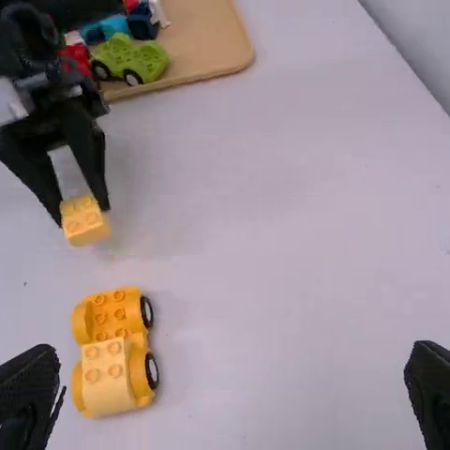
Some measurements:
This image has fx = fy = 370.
Input: Which direction, left or right, aligns the end effector with the yellow plastic block at (86, 225)?
Output: left
Input: Which direction, left or right, aligns the end effector with the green car at (139, 63)?
Output: left
Input: Looking through the gripper camera, what's the vertical distance between the gripper's aim line and the green car at (139, 63)? (in millimetres)
Output: 60 up
Input: How far must you still advance to be level with the green car at (139, 63)? (in millimetres)
Output: 423
Input: Along the approach vector, what's the offset from the TCP to the yellow plastic block at (86, 225)? (in millimetres)
Output: 193
